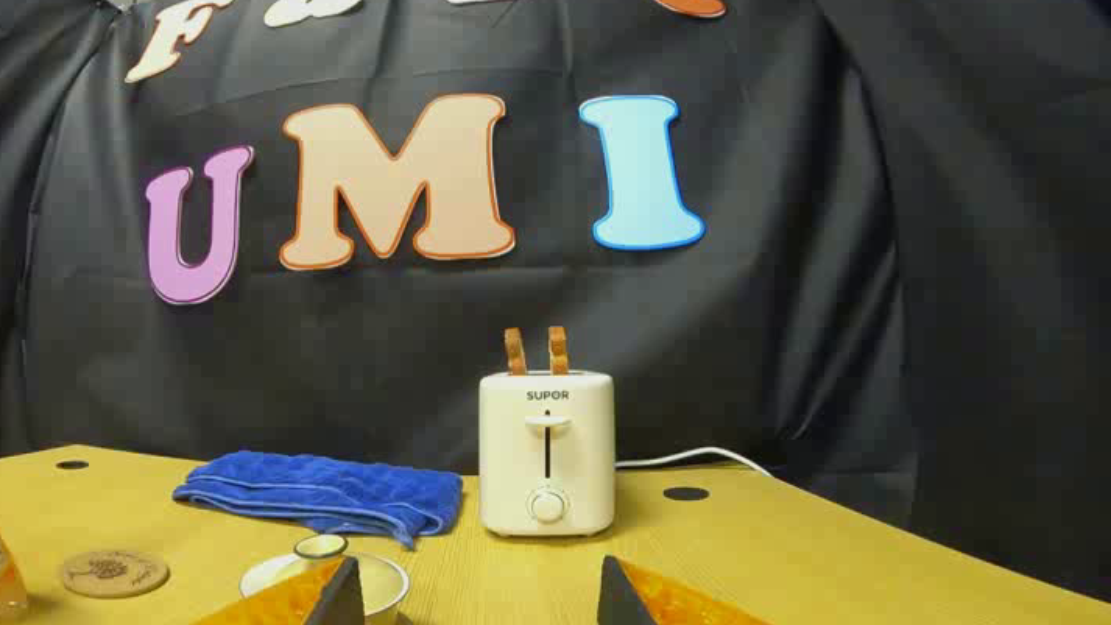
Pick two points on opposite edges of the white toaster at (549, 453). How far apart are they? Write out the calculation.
Physical span ≈ 13.0 cm
Opposite edges: (479, 453), (614, 453)
Span in pixels = 614 − 479 = 135 px
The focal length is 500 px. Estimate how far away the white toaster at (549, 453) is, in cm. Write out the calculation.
Depth = focal length × physical span / span in pixels = 500 × 13.0 / 135 = 48.1 cm
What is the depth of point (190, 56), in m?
0.832
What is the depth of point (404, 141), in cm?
76.7
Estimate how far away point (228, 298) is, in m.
0.814
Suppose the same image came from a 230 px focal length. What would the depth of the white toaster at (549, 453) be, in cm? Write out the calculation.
Depth = focal length × physical span / span in pixels = 230 × 13.0 / 135 = 22.1 cm
